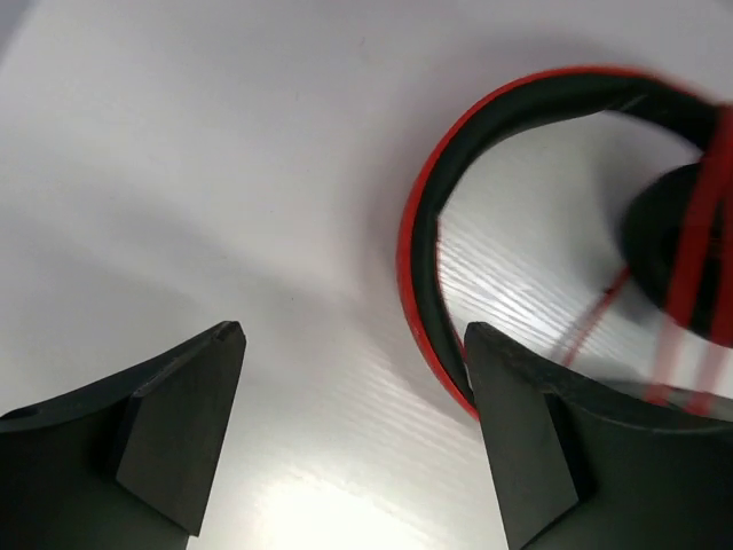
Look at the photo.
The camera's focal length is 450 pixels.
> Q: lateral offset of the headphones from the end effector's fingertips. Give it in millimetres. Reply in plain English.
Approximately 151mm to the right.
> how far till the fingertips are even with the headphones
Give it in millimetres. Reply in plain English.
54mm more.
